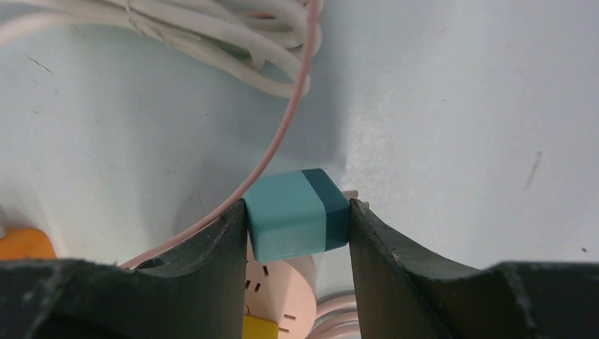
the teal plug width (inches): 1.7
